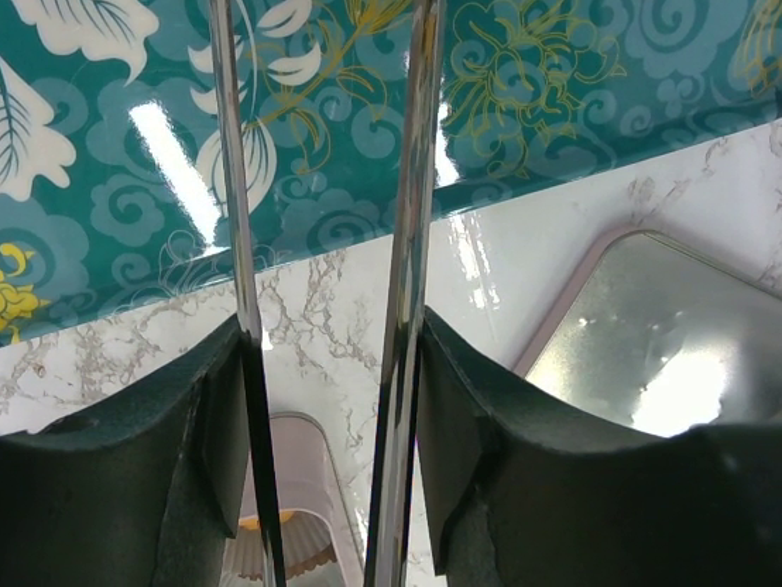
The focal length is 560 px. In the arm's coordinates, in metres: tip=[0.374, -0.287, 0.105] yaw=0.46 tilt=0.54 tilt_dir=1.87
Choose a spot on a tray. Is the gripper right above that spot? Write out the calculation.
Tray: pixel (52, 177)
Where the gripper would land: (315, 229)
Gap right in the image ≈ -0.101 m
Gap up in the image ≈ 0.024 m
Image right, in the arm's axes = (cos(yaw), sin(yaw)) = (cos(0.46), sin(0.46)) = (0.896, 0.444)
Image up, in the arm's axes = (-sin(yaw), cos(yaw)) = (-0.444, 0.896)
Move = gap right × image right + gap up × image up = -0.101 × (0.896, 0.444) + 0.024 × (-0.444, 0.896) = (-0.101, -0.023) m
Goal = tip + move = (0.374, -0.287) + (-0.101, -0.023) = (0.273, -0.310) m
Distance to move = √((-0.101)² + (-0.023)²) = 0.104 m
Lined up (within 0.02 m)? 0.104 ≥ 0.02, so no
